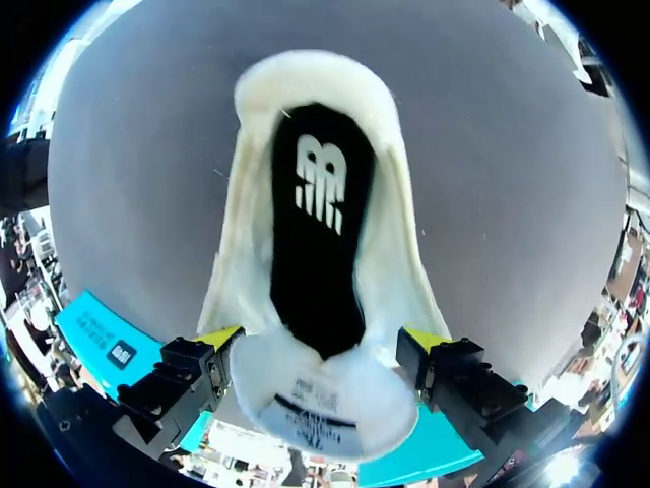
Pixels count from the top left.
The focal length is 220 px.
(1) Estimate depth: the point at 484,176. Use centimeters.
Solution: 14.6 centimeters.
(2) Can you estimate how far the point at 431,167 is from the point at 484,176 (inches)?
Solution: 2.3 inches.
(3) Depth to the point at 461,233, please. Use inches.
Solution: 6.6 inches.
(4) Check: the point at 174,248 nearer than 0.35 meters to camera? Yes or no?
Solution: Yes.
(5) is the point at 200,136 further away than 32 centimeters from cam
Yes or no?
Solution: No.
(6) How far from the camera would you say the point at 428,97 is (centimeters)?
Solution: 12.8 centimeters.
